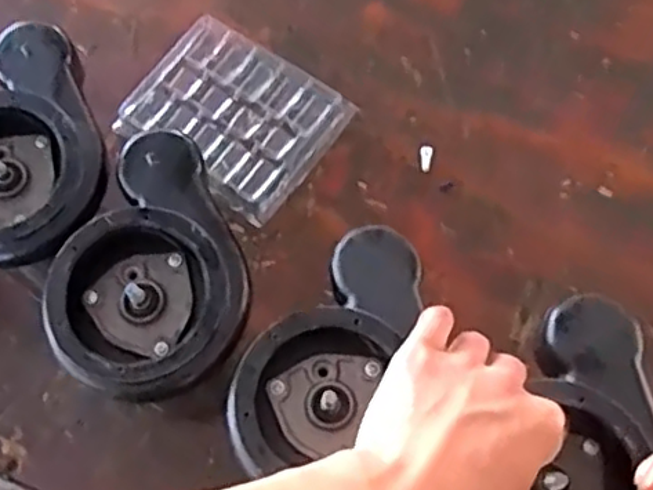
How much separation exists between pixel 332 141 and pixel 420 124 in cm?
8.3

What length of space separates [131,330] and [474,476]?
232mm

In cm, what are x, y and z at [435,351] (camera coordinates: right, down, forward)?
(5.4, 5.3, 39.3)

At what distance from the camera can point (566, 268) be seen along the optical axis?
680 millimetres

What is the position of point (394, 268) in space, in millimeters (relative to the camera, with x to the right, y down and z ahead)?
(40, 14, 471)

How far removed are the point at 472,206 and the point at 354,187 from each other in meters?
0.10

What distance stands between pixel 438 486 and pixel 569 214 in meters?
0.42

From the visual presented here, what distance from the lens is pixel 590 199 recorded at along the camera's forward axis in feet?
2.30

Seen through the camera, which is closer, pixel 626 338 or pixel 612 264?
pixel 626 338

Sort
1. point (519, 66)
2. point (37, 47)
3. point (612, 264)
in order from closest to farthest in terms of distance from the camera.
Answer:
1. point (37, 47)
2. point (612, 264)
3. point (519, 66)

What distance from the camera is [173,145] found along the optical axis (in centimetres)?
50.5

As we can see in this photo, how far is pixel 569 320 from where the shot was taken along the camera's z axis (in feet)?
1.52

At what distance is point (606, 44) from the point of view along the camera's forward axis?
771 mm

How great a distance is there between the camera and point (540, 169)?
710 millimetres

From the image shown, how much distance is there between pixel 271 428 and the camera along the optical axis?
454 mm

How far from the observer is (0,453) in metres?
0.60

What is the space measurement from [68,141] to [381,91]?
0.33 m

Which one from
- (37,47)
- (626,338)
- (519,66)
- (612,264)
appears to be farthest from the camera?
(519,66)

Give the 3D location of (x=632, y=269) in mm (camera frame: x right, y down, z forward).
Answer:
(258, 22, 680)

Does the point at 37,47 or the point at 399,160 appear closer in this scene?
the point at 37,47

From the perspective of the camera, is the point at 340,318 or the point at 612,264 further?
the point at 612,264

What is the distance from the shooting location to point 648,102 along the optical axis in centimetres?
74.7

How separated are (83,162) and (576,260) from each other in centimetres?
41.5
